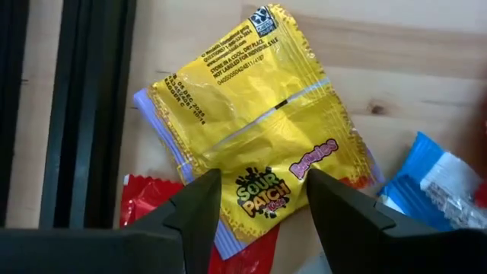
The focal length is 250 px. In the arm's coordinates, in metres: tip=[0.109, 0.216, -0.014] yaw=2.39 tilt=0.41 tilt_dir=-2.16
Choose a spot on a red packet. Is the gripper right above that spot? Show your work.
Red packet: pixel (148, 193)
Where the gripper would land: (267, 182)
Gap right in the picture ≈ -0.052 m
Gap up in the picture ≈ -0.005 m
Picture right, in the arm's axes = (cos(yaw), sin(yaw)) = (cos(2.39), sin(2.39)) = (-0.731, 0.683)
Picture up, in the arm's axes = (-sin(yaw), cos(yaw)) = (-0.683, -0.731)
Move = gap right × picture right + gap up × picture up = -0.052 × (-0.731, 0.683) + (-0.005) × (-0.683, -0.731) = (0.041, -0.032) m
Target = tip + move = (0.109, 0.216) + (0.041, -0.032) = (0.150, 0.184) m
Length of the move = √(0.041² + (-0.032)²) = 0.052 m
Lined up (within 0.02 m)? 0.052 ≥ 0.02, so no
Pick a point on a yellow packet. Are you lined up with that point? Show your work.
Yellow packet: pixel (255, 144)
Where the gripper would land: (267, 182)
Gap right in the picture ≈ -0.004 m
Gap up in the picture ≈ 0.016 m
Picture right, in the arm's axes = (cos(yaw), sin(yaw)) = (cos(2.39), sin(2.39)) = (-0.731, 0.683)
Picture up, in the arm's axes = (-sin(yaw), cos(yaw)) = (-0.683, -0.731)
Move = gap right × picture right + gap up × picture up = -0.004 × (-0.731, 0.683) + 0.016 × (-0.683, -0.731) = (-0.008, -0.014) m
Target = tip + move = (0.109, 0.216) + (-0.008, -0.014) = (0.101, 0.202) m
Length of the move = √((-0.008)² + (-0.014)²) = 0.016 m
Lined up (within 0.02 m)? 0.016 < 0.02, so yes
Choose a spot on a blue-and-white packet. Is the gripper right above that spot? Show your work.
Blue-and-white packet: pixel (437, 179)
Where the gripper would land: (267, 182)
Gap right in the picture ≈ 0.066 m
Gap up in the picture ≈ 0.003 m
Picture right, in the arm's axes = (cos(yaw), sin(yaw)) = (cos(2.39), sin(2.39)) = (-0.731, 0.683)
Picture up, in the arm's axes = (-sin(yaw), cos(yaw)) = (-0.683, -0.731)
Move = gap right × picture right + gap up × picture up = 0.066 × (-0.731, 0.683) + 0.003 × (-0.683, -0.731) = (-0.050, 0.043) m
Target = tip + move = (0.109, 0.216) + (-0.050, 0.043) = (0.059, 0.259) m
Length of the move = √((-0.050)² + 0.043²) = 0.066 m
Lined up (within 0.02 m)? 0.066 ≥ 0.02, so no
